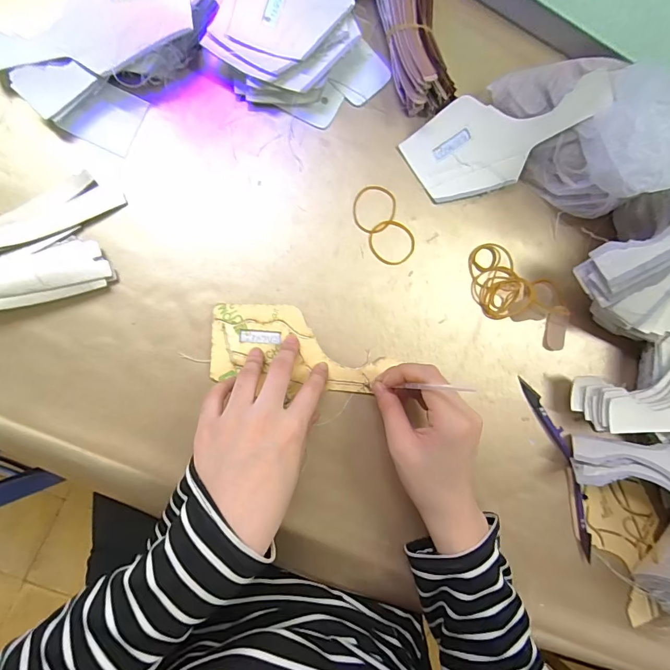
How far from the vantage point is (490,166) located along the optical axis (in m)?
0.382

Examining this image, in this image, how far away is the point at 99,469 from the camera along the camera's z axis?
34.3cm

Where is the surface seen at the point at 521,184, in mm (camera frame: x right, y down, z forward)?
(178, -143, 396)

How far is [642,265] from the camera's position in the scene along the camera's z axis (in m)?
0.333

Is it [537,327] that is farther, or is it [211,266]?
[537,327]

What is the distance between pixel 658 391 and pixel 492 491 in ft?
0.572

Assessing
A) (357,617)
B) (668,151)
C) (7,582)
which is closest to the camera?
(668,151)

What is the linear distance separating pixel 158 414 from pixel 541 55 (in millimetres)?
506

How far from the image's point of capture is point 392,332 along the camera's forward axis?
37.7cm

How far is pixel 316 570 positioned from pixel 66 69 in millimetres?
458

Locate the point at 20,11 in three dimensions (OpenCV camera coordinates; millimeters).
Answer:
(-243, -249, 320)

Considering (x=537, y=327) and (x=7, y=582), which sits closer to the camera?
(x=537, y=327)

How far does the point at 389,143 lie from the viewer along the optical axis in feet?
1.247

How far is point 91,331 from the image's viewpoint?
0.336 meters

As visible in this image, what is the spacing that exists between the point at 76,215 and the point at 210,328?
139mm

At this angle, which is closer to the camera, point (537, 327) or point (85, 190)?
point (85, 190)

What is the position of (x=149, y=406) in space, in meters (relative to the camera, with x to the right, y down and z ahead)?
(-0.153, 0.059, 0.342)

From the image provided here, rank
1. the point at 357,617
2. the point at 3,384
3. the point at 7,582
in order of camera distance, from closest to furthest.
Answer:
1. the point at 3,384
2. the point at 357,617
3. the point at 7,582

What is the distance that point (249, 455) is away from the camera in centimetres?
27.1

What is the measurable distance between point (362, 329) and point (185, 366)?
0.156 metres

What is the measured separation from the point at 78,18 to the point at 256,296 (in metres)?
0.247

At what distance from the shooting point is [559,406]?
40.1cm

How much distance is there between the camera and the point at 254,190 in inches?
14.25
